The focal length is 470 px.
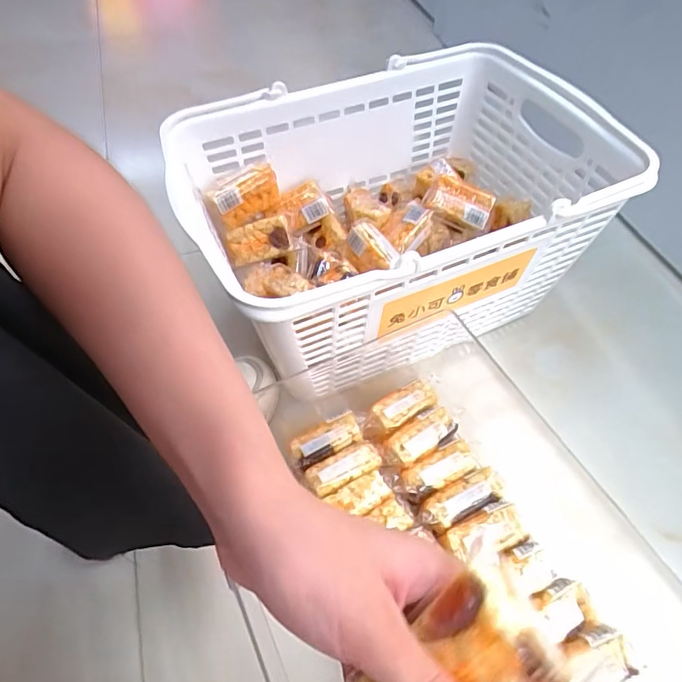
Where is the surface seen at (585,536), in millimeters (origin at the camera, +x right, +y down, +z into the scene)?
(233, 187, 452)

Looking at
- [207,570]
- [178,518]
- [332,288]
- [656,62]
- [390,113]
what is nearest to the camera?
[178,518]

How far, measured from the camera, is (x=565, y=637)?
38.5cm

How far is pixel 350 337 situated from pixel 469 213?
0.246m

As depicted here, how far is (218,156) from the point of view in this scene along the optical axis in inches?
21.61

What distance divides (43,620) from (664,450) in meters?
0.638

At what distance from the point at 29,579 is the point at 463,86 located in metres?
0.723

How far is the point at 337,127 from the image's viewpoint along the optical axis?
0.581 meters

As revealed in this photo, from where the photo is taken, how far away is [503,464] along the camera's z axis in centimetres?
49.1

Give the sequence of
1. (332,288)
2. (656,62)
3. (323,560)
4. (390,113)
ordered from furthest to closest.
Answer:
(656,62)
(390,113)
(332,288)
(323,560)

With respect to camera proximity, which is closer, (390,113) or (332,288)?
(332,288)

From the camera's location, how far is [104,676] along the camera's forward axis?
1.358 ft

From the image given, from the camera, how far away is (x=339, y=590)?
16.2 cm

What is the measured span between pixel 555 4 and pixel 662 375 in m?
1.041

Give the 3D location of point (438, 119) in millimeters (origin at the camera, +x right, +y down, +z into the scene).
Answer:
(129, -293, 629)

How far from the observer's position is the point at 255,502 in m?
0.179

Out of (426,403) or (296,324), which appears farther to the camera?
(426,403)

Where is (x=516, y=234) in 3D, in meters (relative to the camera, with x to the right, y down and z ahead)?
(0.154, -0.094, 0.418)

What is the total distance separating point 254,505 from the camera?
0.584ft

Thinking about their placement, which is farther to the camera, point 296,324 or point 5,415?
point 296,324

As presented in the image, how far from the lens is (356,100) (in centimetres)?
55.7

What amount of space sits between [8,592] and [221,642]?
0.662 ft

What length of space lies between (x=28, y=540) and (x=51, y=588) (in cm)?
5.0
